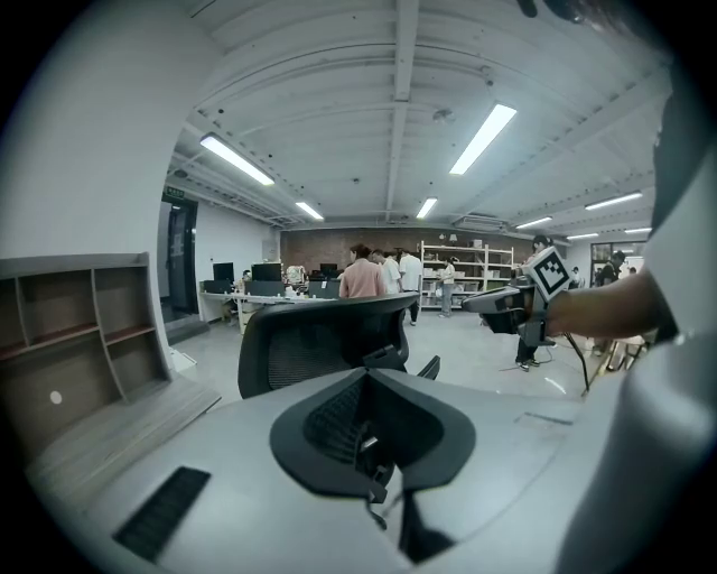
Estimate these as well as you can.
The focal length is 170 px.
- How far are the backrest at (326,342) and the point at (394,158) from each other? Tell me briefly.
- Roughly 2.65 meters.
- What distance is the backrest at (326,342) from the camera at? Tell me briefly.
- Maybe 0.23 meters.
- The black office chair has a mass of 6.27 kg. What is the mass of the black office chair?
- 6.27 kg
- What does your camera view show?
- A wide fisheye view of an office-like room with a black chair by a pale table, a person's arm wearing a device on the right, and several people standing near desks and shelves in the background.
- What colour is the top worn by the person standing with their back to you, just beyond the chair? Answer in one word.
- Pink
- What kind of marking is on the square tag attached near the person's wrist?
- A black-and-white fiducial marker pattern
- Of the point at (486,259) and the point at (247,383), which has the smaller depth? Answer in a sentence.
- The point at (247,383) is nearer.
